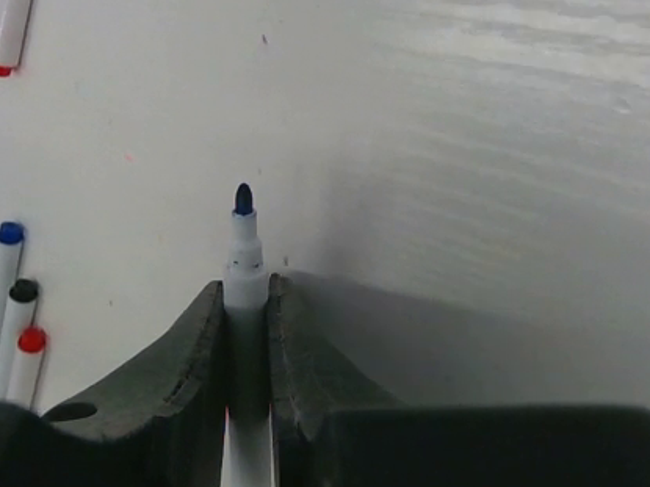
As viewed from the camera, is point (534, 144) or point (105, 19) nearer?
point (534, 144)

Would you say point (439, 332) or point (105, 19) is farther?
point (105, 19)

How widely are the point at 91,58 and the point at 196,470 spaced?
12.8cm

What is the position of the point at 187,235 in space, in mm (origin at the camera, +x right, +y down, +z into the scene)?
(-36, -2, 160)

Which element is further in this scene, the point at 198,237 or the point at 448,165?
the point at 198,237

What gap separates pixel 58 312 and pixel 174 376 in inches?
5.50

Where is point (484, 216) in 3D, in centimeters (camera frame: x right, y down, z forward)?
(2.8, -0.5, 11.3)

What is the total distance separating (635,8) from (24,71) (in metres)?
0.175

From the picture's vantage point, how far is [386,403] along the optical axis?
0.081m

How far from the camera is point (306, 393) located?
0.262 ft

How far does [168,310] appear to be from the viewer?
0.560 feet

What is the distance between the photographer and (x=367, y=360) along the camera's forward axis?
134 millimetres

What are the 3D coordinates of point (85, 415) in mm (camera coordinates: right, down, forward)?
(-27, 20, 69)

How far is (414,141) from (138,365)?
0.064m

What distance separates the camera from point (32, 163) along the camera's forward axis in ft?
0.651

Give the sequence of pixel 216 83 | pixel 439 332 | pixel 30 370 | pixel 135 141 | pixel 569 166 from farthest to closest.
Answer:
pixel 30 370 → pixel 135 141 → pixel 216 83 → pixel 439 332 → pixel 569 166

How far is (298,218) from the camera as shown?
0.451 feet

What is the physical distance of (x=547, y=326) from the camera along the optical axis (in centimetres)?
11.0

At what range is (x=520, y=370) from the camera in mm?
115

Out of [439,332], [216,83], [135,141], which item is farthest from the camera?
[135,141]

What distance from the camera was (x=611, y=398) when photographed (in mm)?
107

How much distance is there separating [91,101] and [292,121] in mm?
74

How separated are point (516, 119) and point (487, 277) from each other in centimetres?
2.9
